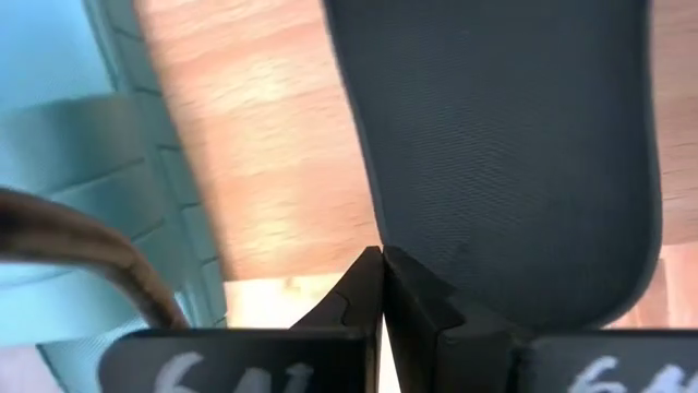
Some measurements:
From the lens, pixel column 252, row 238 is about 15 cm away.
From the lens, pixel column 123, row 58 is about 14 cm away.
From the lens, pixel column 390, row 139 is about 13 cm away.
